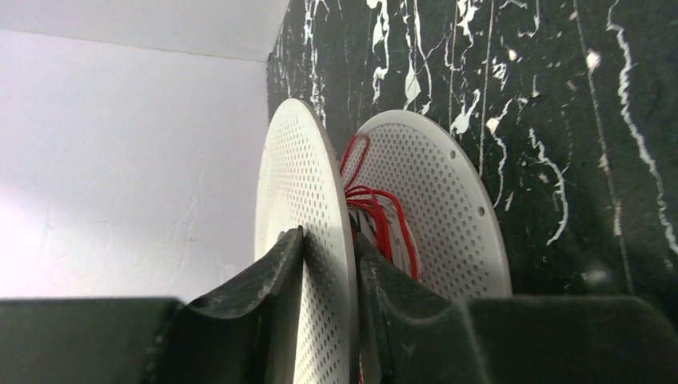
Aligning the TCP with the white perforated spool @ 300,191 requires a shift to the left.
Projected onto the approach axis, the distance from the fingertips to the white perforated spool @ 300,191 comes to 1.8 centimeters.
